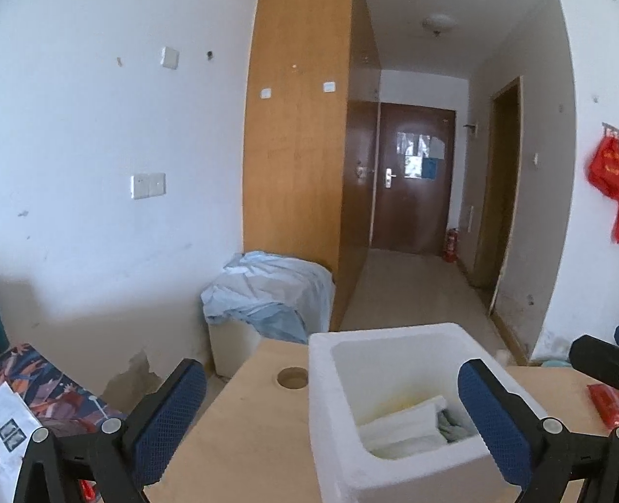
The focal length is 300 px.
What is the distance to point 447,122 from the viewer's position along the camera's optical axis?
3409 millimetres

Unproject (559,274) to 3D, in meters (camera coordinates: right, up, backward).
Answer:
(1.355, -0.100, -1.211)

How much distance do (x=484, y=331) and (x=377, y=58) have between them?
2952 mm

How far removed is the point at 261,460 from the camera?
0.296 m

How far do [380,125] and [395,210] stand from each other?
1162 millimetres

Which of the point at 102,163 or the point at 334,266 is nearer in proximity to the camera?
the point at 102,163

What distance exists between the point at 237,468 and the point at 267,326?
99.9 cm

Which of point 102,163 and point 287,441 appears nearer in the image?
point 287,441

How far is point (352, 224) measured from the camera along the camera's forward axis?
2.097m

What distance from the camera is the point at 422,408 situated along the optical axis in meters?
0.241

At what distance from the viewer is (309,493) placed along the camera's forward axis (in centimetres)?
24.9

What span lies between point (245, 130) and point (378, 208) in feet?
8.764

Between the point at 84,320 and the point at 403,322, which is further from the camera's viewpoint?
the point at 403,322

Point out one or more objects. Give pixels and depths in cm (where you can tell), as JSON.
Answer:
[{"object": "grey cloth", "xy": [453, 424], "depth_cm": 25.2}, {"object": "side table", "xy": [47, 389]}, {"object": "white foam box", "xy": [392, 480], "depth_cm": 13.1}]

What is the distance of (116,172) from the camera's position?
2.724ft

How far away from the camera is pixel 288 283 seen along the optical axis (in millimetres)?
1450

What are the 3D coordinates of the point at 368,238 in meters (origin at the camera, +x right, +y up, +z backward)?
(0.679, 0.149, -3.423)

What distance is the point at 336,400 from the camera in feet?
0.667
